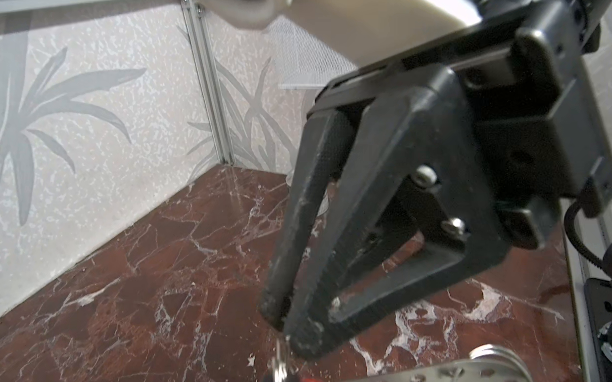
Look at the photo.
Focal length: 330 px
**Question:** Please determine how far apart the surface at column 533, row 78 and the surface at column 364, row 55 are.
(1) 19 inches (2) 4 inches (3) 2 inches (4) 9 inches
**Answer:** 3

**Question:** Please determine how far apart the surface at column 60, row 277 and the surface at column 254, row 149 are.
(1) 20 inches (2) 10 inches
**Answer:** 1

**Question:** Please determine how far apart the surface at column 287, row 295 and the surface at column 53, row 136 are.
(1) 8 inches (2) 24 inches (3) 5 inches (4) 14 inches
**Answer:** 2

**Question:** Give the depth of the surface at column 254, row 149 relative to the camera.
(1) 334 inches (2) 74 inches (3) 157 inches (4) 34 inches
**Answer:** 4

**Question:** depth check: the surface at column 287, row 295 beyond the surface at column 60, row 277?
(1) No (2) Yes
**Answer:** 1

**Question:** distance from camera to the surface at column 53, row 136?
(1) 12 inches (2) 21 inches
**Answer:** 2

